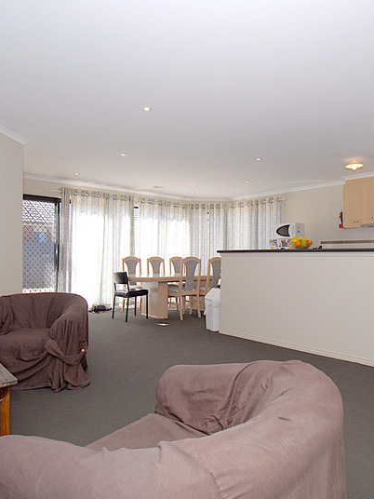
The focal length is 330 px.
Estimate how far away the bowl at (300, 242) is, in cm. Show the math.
Opposite edges: (289, 243), (312, 242)
Real span ≈ 27.9 cm
Apparent span = √((312 - 289)² + (243 - 242)²) = 23 px
Distance from the camera = focal length × real span / apparent span = 330 × 27.9 / 23 = 400.3 cm
